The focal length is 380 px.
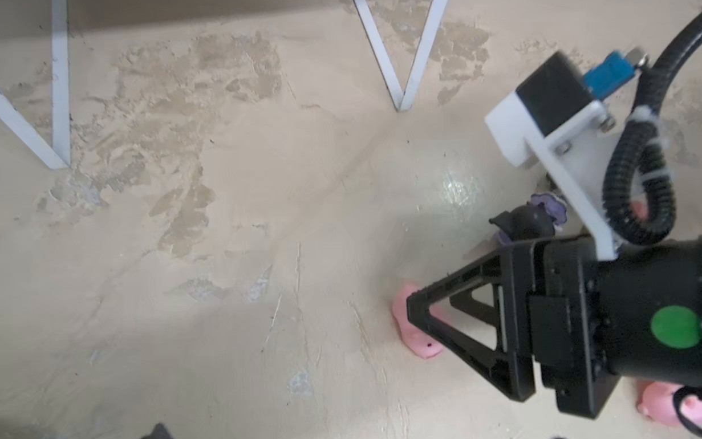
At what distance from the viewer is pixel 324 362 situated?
0.853ft

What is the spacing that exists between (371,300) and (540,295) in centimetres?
14.1

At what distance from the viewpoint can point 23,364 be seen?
241 millimetres

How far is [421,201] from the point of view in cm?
32.4

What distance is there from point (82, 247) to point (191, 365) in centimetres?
11.5

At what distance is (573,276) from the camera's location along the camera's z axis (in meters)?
0.149

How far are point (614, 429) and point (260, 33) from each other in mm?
430

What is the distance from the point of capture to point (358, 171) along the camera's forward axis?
32.9cm

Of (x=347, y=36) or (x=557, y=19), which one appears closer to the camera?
(x=347, y=36)

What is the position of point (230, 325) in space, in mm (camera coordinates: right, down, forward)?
(-84, 70, 264)

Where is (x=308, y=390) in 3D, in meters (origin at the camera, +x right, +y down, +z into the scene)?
(-0.029, 0.108, 0.251)

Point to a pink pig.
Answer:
[424, 347]

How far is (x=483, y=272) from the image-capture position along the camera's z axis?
0.595 feet

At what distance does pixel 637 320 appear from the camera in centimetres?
14.9

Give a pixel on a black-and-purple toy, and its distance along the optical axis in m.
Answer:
(530, 218), 0.291 m

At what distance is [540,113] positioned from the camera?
0.175 metres

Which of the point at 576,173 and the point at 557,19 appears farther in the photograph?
the point at 557,19

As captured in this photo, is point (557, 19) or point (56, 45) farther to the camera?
point (557, 19)

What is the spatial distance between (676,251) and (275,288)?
8.98 inches
